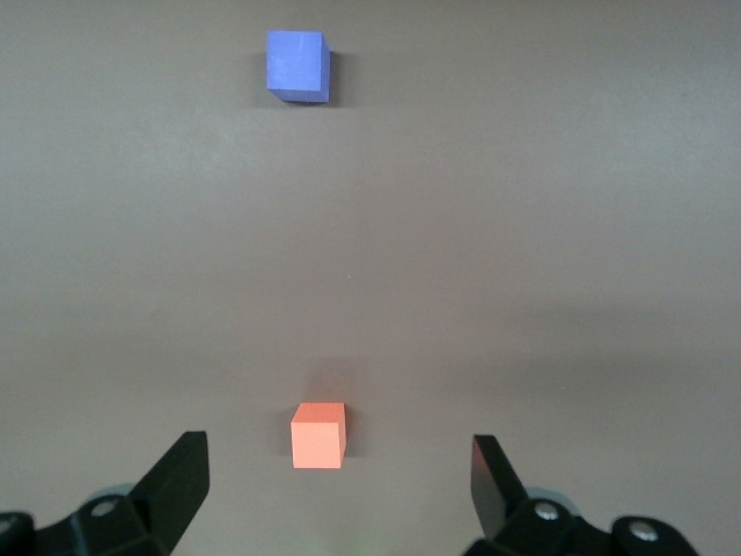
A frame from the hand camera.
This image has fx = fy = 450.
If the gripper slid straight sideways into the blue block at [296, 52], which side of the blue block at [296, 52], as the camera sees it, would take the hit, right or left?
right
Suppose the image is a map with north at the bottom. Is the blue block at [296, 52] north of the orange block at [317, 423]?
no
